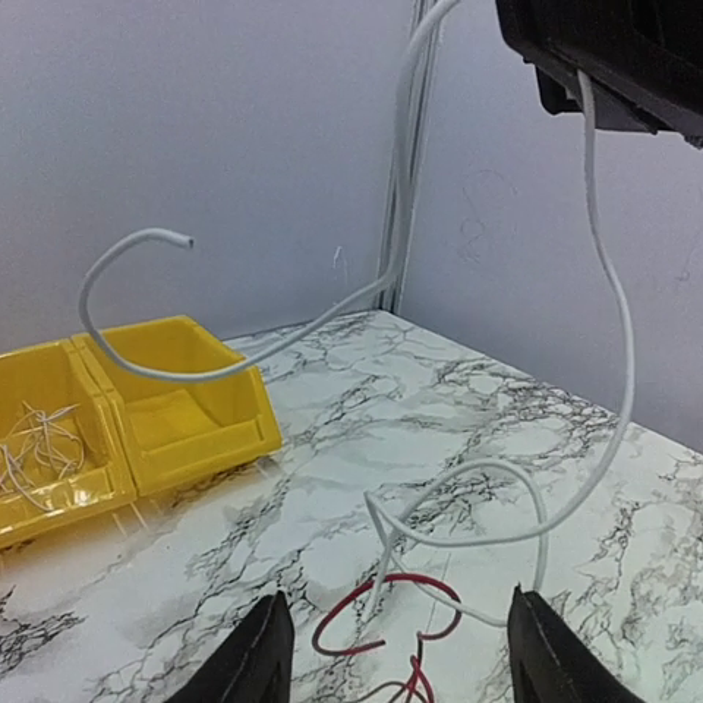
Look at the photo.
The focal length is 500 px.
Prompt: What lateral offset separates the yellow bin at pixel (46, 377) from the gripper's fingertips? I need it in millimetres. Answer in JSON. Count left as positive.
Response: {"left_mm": 307}

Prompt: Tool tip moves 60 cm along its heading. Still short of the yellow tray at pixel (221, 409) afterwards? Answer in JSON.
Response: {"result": false}

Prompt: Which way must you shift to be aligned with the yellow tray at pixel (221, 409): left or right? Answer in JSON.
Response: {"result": "left"}

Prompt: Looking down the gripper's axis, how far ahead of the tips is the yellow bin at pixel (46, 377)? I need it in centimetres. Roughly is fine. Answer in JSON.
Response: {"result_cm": 26}

